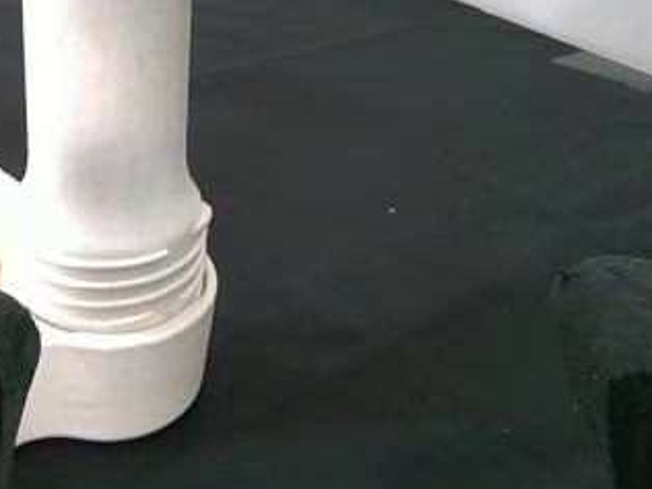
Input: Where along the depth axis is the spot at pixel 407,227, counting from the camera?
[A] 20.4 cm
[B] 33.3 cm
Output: B
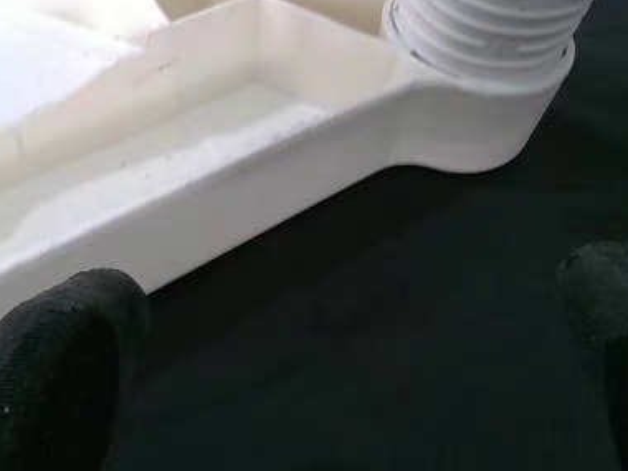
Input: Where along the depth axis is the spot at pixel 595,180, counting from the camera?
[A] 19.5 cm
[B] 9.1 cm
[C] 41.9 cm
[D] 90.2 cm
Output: A
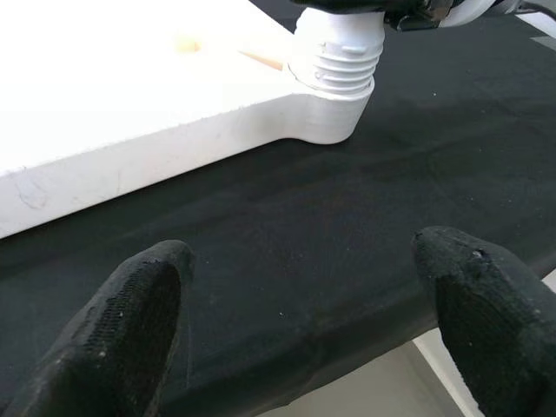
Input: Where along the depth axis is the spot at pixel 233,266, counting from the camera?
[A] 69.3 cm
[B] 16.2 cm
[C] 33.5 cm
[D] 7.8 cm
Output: B
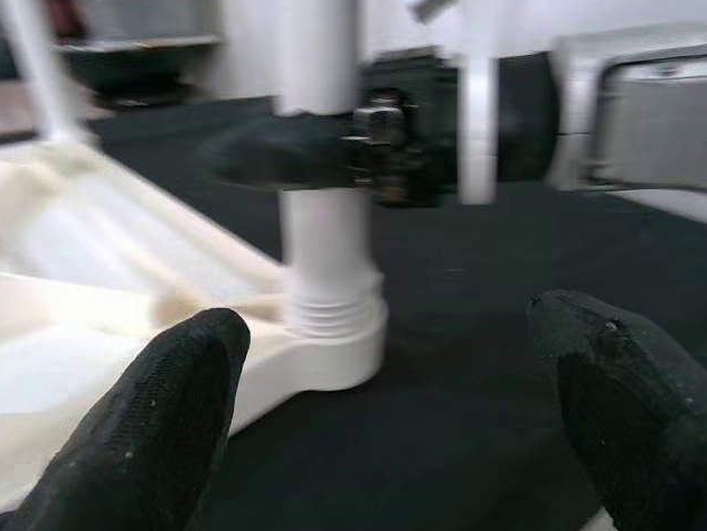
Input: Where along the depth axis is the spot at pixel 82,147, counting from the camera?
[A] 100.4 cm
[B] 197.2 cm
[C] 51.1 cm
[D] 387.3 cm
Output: C
